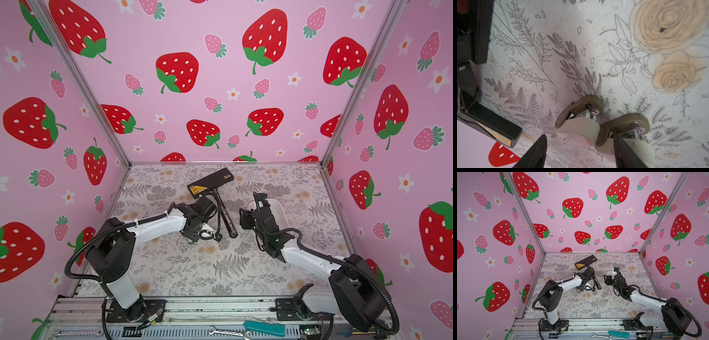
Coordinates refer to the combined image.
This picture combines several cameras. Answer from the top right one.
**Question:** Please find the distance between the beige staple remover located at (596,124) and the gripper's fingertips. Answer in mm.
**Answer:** 21 mm

